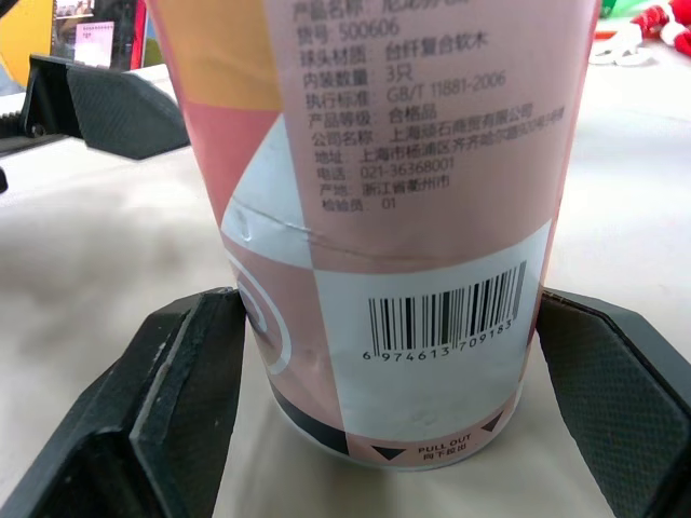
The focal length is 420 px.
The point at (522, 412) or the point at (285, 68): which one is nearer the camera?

the point at (285, 68)

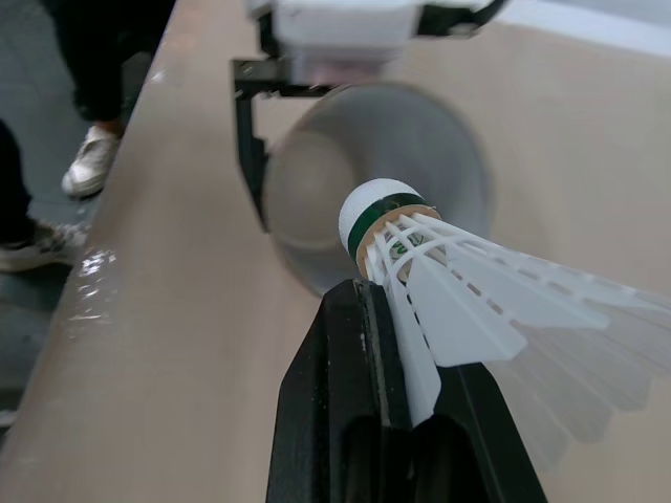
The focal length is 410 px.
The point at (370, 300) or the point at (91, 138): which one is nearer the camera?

the point at (370, 300)

